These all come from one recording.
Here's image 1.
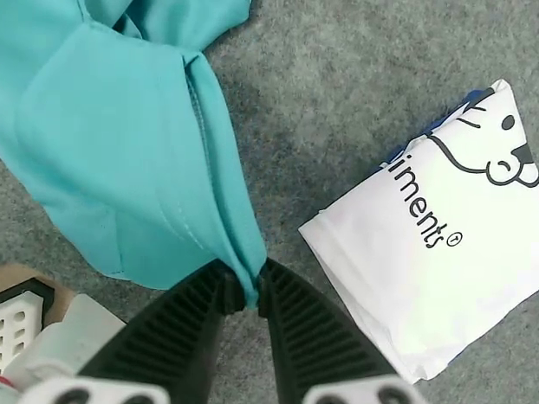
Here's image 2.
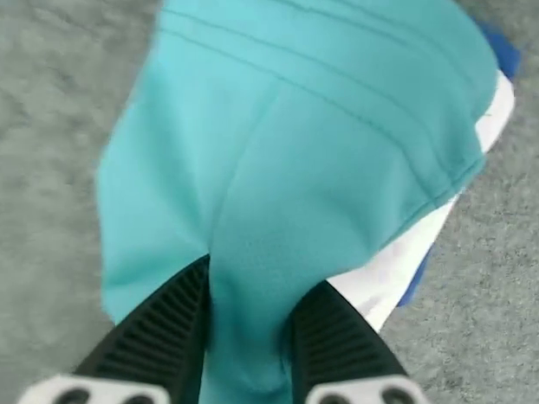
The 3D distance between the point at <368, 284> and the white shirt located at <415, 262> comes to 2.7 centimeters.
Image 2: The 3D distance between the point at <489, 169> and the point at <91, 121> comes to 23.5 centimeters.
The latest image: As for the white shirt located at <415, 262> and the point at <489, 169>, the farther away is the point at <489, 169>.
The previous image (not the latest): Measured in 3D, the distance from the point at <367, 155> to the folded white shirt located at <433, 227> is 6.6 centimeters.
